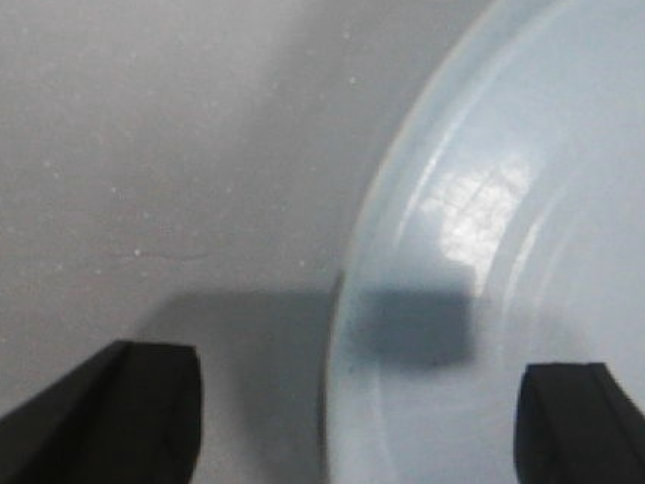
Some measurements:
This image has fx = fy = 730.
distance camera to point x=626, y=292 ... 16 cm
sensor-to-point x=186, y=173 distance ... 14 cm
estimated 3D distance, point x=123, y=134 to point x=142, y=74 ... 1 cm
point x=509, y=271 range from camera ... 15 cm
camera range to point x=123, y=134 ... 13 cm
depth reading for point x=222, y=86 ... 13 cm
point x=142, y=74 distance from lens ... 13 cm
